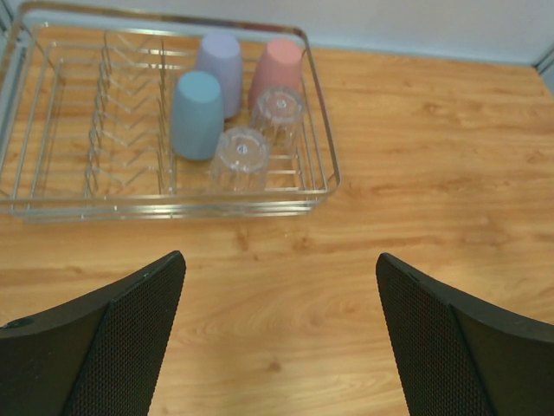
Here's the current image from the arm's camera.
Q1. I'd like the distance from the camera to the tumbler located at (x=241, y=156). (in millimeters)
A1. 402 mm

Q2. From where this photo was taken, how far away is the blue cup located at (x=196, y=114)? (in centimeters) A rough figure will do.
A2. 42 cm

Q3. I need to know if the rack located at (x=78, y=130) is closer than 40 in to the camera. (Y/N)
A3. Y

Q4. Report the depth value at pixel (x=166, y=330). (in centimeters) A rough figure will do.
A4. 12 cm

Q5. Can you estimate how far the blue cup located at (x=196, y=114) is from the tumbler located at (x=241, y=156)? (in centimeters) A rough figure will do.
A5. 8 cm

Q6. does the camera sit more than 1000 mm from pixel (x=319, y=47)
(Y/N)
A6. N

